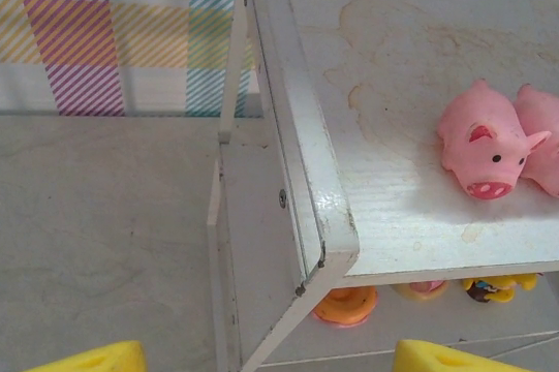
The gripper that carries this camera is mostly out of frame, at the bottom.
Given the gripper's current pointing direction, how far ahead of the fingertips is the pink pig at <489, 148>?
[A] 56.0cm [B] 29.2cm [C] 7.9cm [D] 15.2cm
C
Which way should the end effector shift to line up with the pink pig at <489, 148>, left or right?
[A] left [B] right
B
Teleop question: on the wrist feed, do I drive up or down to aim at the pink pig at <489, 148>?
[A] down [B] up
B
